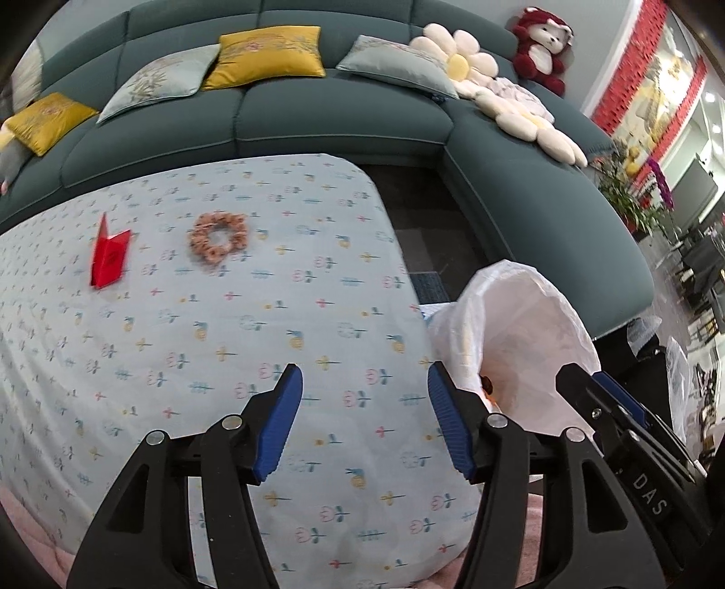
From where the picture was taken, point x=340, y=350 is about 259 mm away.
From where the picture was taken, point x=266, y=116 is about 647 mm away.
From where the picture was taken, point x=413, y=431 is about 228 mm away.
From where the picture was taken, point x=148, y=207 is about 310 mm away.
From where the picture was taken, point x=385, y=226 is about 358 mm away.
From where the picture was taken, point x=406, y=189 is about 1135 mm away.
